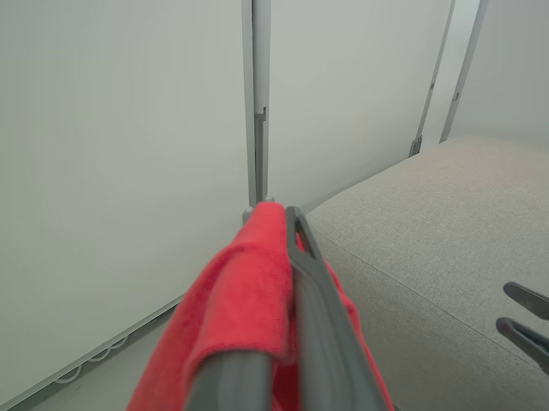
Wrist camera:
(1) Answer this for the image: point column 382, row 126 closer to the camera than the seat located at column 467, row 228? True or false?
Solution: False
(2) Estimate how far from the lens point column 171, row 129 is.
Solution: About 541 mm
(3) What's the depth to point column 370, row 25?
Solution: About 830 mm
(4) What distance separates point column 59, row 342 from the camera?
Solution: About 547 mm
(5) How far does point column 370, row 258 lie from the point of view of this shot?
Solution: About 459 mm
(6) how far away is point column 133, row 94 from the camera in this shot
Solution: About 470 mm
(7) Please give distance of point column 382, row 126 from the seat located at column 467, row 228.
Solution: About 785 mm
